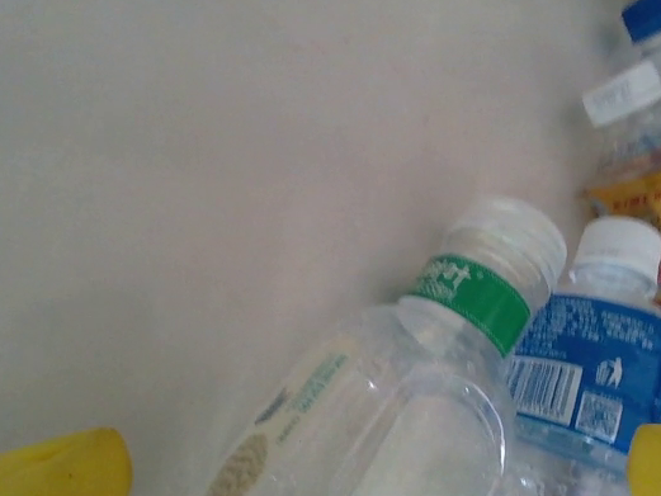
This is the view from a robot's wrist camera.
Suppose a half-photo thumbnail must exclude the blue label near (600, 368). Which half, right or left, should it show?
Options: right | left
left
Suppose you trimmed away the right half of the picture. Would most of the blue label near (600, 368) remain?
Options: no | yes
no
